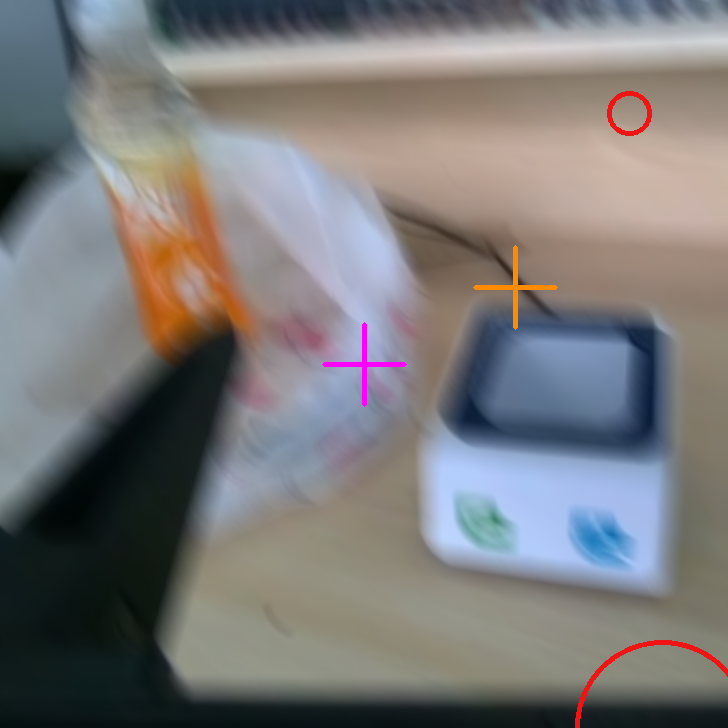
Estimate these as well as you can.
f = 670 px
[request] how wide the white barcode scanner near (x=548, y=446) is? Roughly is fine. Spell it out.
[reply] ten centimetres
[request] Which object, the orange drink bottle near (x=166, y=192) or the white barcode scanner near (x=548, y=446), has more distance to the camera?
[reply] the orange drink bottle
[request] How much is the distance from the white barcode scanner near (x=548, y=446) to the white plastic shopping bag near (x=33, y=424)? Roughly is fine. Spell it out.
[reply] thirty-one centimetres
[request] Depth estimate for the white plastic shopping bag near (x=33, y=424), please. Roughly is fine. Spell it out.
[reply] thirty-nine centimetres
